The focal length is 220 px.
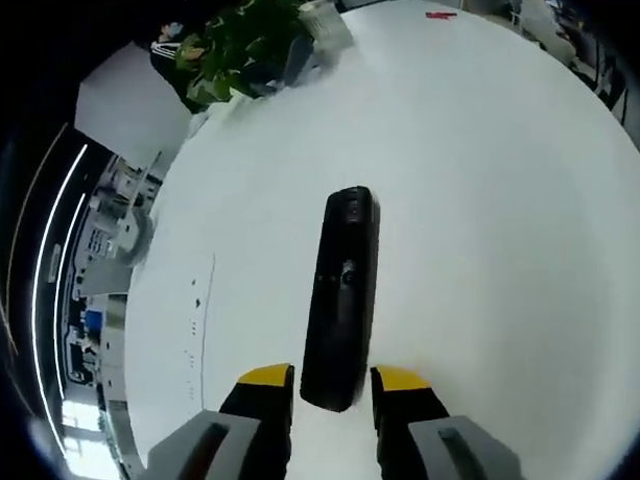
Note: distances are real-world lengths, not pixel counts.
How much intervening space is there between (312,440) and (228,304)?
6.09 inches

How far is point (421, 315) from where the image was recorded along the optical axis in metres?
0.12

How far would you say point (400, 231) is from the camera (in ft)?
0.48

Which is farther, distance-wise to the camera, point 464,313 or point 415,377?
point 464,313

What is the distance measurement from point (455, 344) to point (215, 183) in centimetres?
38.3

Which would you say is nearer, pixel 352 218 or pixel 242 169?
pixel 352 218

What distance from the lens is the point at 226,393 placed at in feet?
0.56

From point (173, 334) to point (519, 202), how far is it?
0.43m

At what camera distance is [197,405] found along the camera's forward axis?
186 millimetres

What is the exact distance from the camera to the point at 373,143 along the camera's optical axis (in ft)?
0.62

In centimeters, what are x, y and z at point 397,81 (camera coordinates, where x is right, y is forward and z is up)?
(9.2, 21.4, 20.3)

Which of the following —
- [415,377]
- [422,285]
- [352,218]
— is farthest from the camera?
[352,218]

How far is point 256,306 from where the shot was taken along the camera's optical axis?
188mm

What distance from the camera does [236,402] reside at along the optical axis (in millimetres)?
61

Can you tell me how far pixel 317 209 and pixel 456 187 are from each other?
11.6 cm

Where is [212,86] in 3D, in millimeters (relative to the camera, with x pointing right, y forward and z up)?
(-233, 342, 330)

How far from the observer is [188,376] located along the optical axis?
8.32 inches

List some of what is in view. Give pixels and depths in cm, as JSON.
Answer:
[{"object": "white counter", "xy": [491, 197], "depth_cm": 11.8}, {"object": "remote control", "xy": [342, 293], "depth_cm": 13.3}]
